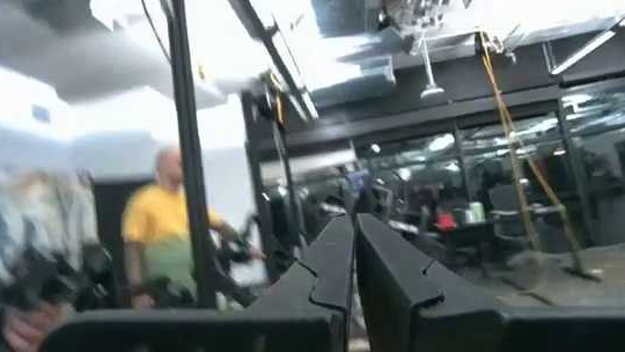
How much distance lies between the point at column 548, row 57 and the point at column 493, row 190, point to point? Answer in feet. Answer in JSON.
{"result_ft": 6.1}
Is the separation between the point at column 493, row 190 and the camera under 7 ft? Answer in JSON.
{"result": false}
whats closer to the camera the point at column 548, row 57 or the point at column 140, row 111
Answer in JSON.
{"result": "point at column 140, row 111"}
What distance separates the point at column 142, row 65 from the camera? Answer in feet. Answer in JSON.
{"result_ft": 10.4}
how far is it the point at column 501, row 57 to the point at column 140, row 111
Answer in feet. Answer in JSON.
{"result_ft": 14.0}
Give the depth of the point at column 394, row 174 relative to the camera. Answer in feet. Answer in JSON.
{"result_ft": 15.9}
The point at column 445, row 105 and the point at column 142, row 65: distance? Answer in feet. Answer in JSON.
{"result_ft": 11.5}
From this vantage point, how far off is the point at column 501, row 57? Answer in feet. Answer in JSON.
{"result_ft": 15.4}
